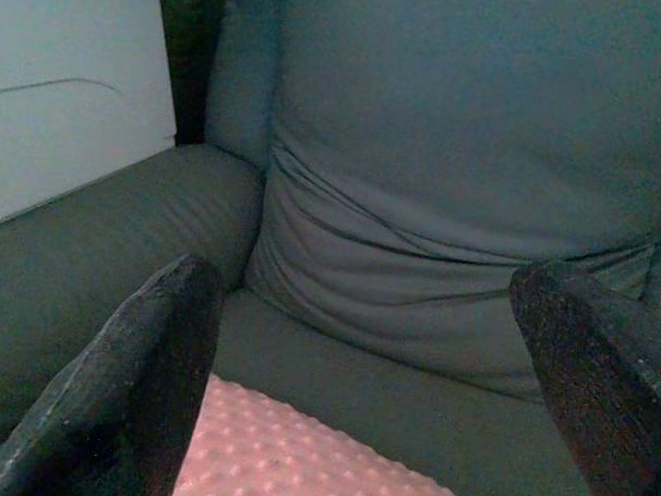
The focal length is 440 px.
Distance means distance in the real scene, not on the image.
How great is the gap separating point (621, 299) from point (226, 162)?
62.7 cm

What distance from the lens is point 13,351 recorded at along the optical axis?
0.389 meters

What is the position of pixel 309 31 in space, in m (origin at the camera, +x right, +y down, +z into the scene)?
(-0.024, -0.247, 0.503)

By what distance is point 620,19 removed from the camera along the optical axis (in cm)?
38.1

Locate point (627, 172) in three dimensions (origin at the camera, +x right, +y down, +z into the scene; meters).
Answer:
(0.283, -0.072, 0.420)

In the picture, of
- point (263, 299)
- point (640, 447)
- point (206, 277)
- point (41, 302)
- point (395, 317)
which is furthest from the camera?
point (263, 299)

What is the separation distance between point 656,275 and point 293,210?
40.5cm

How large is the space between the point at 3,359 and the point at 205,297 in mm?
396

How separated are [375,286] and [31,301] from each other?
343mm

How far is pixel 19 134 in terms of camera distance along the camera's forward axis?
46.8 cm

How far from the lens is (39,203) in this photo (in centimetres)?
50.3

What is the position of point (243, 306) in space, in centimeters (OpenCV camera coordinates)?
(-11.2, 7.7, 57.7)

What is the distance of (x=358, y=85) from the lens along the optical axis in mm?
481

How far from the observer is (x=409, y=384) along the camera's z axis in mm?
478

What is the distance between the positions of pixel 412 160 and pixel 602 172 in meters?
0.181

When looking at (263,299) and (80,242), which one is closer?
(80,242)

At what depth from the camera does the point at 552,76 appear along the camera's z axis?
15.96 inches

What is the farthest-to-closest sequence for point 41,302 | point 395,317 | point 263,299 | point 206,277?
1. point 263,299
2. point 395,317
3. point 41,302
4. point 206,277

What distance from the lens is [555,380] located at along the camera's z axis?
0.271 ft

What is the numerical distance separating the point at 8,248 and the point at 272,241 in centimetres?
28.4

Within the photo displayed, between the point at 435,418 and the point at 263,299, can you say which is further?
the point at 263,299

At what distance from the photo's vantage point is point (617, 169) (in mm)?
419
